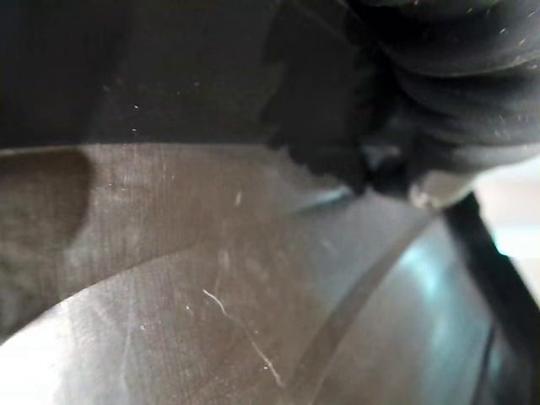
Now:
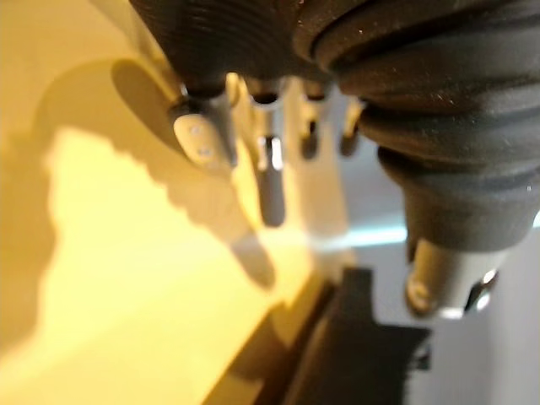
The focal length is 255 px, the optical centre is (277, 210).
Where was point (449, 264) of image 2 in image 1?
on the gripper
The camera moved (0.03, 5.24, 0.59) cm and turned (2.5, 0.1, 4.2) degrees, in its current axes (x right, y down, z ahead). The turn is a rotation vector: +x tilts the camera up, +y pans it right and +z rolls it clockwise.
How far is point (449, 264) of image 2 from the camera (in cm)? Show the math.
In image 1: it moves with the camera, so can't triangulate
Depth by eye ≈ 6.2 cm
